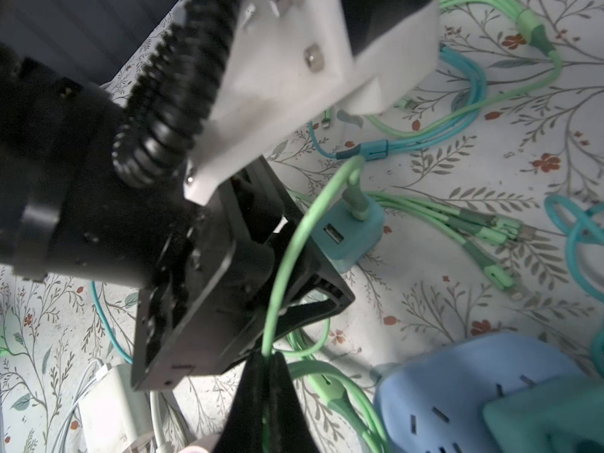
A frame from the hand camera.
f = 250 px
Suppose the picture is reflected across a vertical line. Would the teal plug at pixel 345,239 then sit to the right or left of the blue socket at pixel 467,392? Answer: Right.
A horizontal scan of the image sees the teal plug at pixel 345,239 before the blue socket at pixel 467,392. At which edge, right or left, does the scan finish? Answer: Right.
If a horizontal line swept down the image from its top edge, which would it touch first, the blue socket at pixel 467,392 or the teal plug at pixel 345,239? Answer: The teal plug.
